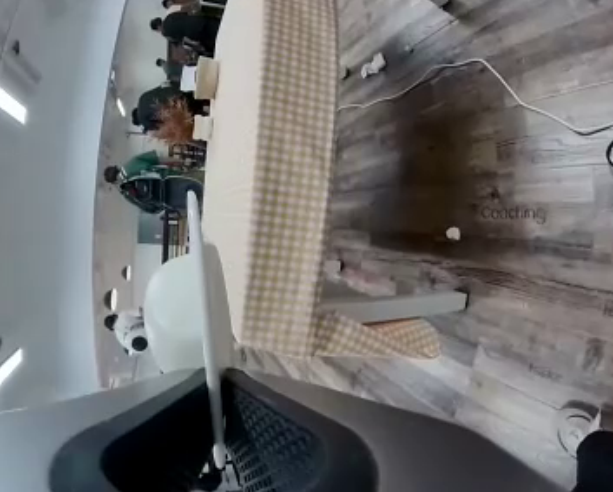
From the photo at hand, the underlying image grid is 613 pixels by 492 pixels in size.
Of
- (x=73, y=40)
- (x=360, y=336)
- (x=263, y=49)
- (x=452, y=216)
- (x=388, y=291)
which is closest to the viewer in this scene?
(x=263, y=49)

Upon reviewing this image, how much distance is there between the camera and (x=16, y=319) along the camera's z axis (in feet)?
7.897

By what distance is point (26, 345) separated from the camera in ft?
8.413

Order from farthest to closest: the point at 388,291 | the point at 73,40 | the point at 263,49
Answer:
the point at 73,40
the point at 388,291
the point at 263,49

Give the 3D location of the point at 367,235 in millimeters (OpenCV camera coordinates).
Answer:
(308, -51, 1368)

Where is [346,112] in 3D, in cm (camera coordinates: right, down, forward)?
(27.1, -79.1, 151.7)

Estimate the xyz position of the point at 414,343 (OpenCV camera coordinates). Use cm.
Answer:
(27.9, 24.0, 66.1)

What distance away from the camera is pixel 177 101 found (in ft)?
3.058

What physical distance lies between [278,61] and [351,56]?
1.301m

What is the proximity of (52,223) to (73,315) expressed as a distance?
161.3 centimetres

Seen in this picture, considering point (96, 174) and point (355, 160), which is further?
point (96, 174)

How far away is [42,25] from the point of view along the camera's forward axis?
1984 mm

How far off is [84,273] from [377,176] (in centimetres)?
439.1

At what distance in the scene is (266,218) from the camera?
18.93 inches

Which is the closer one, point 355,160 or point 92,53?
point 355,160

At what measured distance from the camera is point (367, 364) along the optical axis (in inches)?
49.97

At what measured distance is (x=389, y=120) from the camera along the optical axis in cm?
122.3

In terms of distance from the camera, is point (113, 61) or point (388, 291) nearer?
point (388, 291)

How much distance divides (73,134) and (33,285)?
265.5cm

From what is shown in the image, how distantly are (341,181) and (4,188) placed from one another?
4792 millimetres

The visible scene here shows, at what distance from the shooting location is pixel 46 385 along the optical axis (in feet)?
9.063

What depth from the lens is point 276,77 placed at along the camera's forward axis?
46.5cm

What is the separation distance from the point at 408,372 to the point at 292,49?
1164mm
